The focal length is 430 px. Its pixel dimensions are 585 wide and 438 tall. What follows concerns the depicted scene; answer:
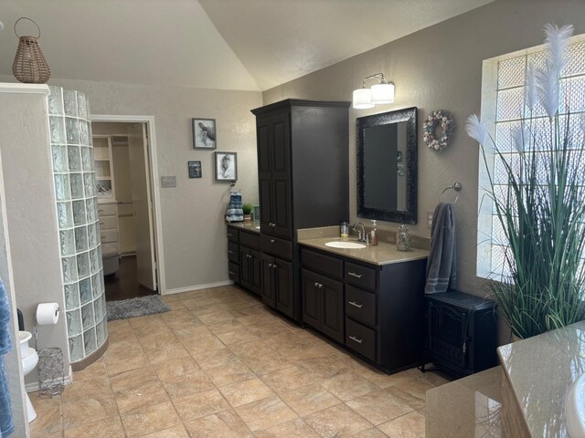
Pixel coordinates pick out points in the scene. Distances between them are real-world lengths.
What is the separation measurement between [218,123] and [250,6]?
69.7 inches

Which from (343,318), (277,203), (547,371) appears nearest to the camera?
(547,371)

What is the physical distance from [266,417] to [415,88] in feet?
8.49

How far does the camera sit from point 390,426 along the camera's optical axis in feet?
8.22

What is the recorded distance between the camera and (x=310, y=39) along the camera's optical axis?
404cm

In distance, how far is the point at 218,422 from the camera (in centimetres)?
262

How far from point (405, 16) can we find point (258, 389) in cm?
288

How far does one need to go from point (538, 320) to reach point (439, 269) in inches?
41.7

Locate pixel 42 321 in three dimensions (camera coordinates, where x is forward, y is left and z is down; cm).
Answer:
(294, 170, 70)

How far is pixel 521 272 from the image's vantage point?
1982 mm

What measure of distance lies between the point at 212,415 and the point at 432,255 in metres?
1.80

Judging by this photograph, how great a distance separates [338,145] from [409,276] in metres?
1.53

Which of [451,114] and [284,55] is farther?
[284,55]

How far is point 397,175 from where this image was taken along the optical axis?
3605 millimetres

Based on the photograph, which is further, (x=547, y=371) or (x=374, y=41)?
(x=374, y=41)

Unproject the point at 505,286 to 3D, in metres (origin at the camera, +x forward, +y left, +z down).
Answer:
(2.16, -1.06, 0.34)

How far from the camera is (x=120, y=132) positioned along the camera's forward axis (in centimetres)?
746

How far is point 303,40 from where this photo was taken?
410 cm

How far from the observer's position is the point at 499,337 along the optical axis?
2.85 metres

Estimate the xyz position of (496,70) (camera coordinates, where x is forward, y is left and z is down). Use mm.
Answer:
(2869, -1351, -983)

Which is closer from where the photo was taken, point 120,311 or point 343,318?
point 343,318

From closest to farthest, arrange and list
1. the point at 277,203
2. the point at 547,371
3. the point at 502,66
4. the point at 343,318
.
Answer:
the point at 547,371, the point at 502,66, the point at 343,318, the point at 277,203

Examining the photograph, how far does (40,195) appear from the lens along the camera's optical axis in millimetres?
2988
